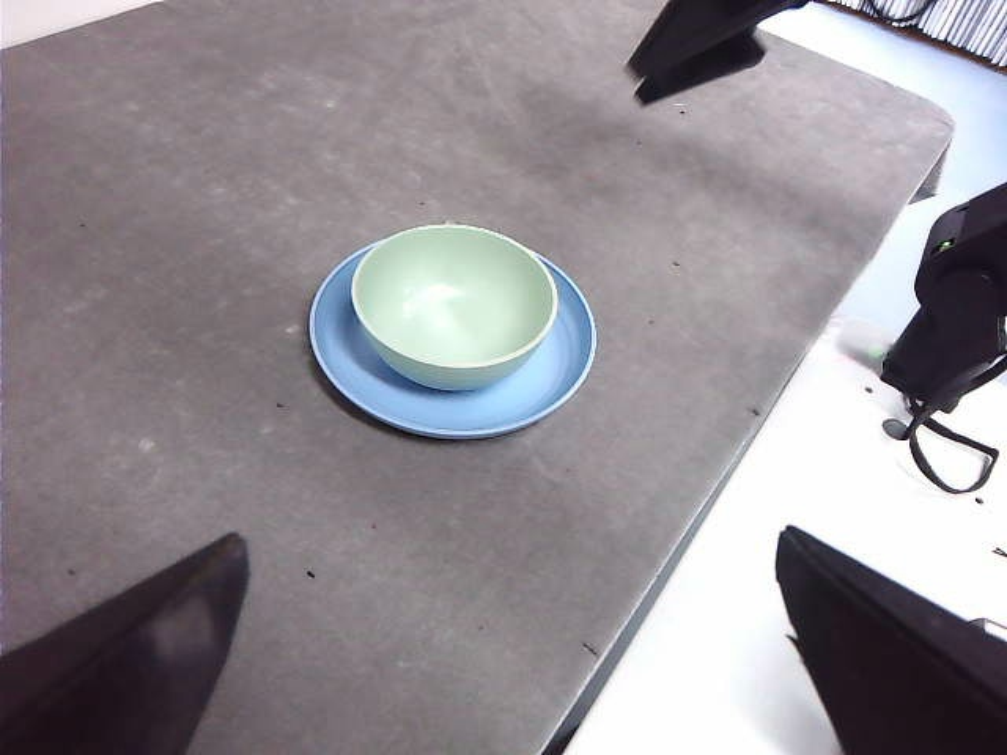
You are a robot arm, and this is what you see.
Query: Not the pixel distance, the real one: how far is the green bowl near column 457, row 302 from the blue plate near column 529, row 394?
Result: 9.4 centimetres
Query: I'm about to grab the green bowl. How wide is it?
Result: 13.4 centimetres
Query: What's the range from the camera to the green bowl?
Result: 53.0 centimetres
